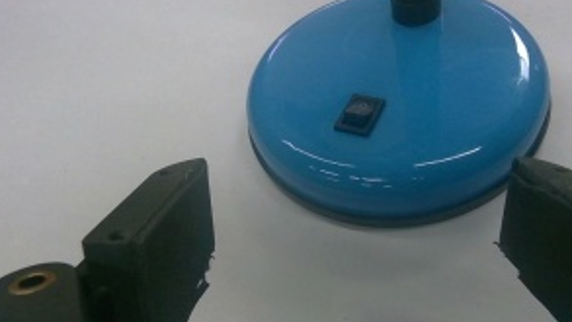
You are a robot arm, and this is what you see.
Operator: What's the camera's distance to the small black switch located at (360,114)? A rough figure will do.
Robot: 18 centimetres
